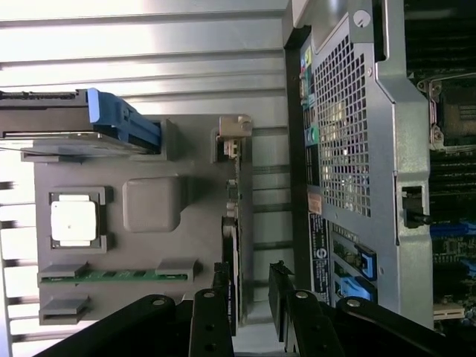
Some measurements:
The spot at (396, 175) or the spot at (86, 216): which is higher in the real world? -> Of the spot at (396, 175) and the spot at (86, 216), the spot at (396, 175) is higher.
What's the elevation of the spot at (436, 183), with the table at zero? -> Measured up from the table, the spot at (436, 183) is at 0.7 inches.
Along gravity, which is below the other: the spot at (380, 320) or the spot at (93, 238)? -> Of the spot at (380, 320) and the spot at (93, 238), the spot at (93, 238) is lower.
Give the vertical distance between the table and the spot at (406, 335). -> The spot at (406, 335) is 8.6 inches above the table.
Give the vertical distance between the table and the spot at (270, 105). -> The spot at (270, 105) is 0.0 inches above the table.
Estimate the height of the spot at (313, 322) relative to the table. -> Relative to the table, the height of the spot at (313, 322) is 8.4 inches.
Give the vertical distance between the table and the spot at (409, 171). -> Relative to the table, the height of the spot at (409, 171) is 6.5 inches.
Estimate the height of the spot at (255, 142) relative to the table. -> The spot at (255, 142) is 0.0 inches above the table.
